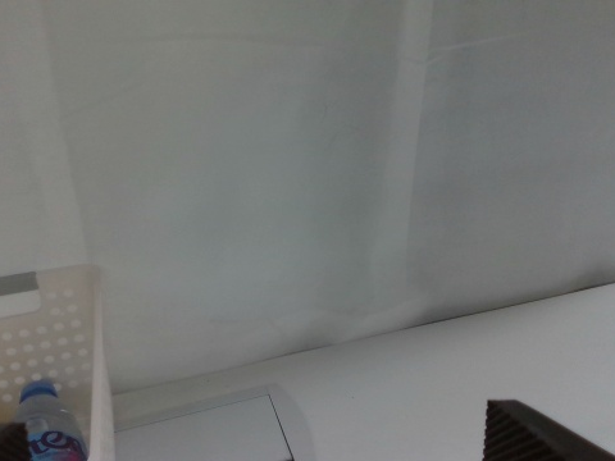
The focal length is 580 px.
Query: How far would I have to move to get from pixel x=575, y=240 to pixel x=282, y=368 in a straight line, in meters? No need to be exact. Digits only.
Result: 0.35
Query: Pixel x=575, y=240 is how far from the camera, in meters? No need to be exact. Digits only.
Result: 0.65
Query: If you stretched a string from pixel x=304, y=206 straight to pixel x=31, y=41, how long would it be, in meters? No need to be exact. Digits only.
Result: 0.25
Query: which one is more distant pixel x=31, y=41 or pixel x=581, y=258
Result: pixel x=581, y=258
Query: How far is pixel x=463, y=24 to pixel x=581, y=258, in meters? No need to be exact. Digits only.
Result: 0.32
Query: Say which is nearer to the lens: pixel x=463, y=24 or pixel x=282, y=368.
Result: pixel x=463, y=24
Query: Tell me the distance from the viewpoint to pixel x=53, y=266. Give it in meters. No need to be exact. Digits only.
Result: 0.48
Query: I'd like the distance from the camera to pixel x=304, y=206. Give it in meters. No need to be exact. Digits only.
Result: 0.52
